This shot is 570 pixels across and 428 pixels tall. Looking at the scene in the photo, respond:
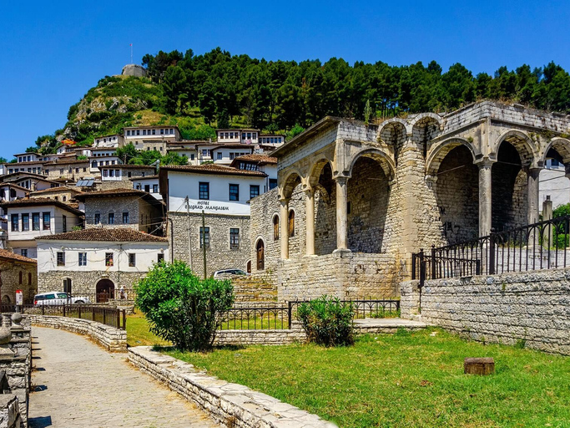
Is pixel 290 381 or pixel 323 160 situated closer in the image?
pixel 290 381

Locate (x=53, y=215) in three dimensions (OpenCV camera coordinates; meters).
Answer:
(-21.73, 0.12, 48.98)

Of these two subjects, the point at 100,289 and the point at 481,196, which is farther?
the point at 100,289

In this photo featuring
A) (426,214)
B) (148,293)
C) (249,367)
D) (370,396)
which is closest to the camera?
(370,396)

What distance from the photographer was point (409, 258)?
20.3 meters

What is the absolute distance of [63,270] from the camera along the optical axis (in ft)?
130

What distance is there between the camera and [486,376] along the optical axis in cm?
878

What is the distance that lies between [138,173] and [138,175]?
0.30 meters

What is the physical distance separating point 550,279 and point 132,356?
1018cm

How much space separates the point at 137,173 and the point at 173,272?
64326mm

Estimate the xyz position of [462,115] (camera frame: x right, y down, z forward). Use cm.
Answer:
(666, -367, 1988)

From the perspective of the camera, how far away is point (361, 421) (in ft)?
20.2

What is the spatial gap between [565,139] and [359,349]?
1275 cm

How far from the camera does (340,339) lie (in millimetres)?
13568

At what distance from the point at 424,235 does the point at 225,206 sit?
24.4 m

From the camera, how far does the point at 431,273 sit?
1686cm

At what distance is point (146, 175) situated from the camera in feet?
234

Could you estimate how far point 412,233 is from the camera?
20620mm

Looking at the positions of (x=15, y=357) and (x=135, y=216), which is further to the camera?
(x=135, y=216)

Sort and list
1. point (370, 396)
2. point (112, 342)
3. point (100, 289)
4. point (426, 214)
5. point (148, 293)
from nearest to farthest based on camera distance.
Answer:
point (370, 396), point (148, 293), point (112, 342), point (426, 214), point (100, 289)

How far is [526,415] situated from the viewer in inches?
249

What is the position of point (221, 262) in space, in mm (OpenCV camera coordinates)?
(-5137, 3952, 42486)

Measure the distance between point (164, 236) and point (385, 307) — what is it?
107 feet
